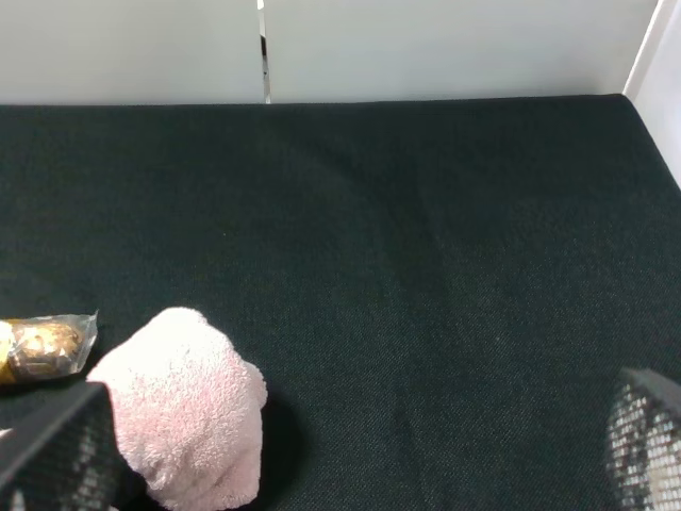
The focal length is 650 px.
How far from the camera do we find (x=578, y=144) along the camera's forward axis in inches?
24.92

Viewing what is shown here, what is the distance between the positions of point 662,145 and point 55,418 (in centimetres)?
68.8

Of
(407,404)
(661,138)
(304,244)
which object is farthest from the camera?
(661,138)

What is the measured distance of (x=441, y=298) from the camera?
1.614ft

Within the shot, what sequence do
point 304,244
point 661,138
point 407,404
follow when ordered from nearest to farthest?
point 407,404
point 304,244
point 661,138

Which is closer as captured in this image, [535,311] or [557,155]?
[535,311]

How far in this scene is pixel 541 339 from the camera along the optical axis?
1.542 feet

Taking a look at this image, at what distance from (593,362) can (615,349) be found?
0.022 m

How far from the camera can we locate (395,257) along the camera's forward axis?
51.9 cm

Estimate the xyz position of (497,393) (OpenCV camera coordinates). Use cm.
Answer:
(10.4, 9.2, 43.7)

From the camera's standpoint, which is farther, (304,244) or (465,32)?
(465,32)

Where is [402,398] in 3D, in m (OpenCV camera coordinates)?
(0.040, 0.094, 0.431)

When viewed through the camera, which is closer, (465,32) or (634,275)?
(634,275)

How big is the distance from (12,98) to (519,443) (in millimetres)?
576

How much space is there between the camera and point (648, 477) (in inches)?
3.94

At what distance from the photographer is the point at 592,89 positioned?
2.379ft

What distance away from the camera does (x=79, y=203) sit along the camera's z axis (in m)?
0.547

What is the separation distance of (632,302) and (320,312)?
0.238 m

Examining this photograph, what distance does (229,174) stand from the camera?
0.582 m

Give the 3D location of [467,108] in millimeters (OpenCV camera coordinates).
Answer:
(129, -153, 668)

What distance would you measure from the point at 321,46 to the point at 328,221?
0.214m

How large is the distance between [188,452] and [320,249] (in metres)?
0.220

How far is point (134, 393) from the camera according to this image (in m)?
0.340
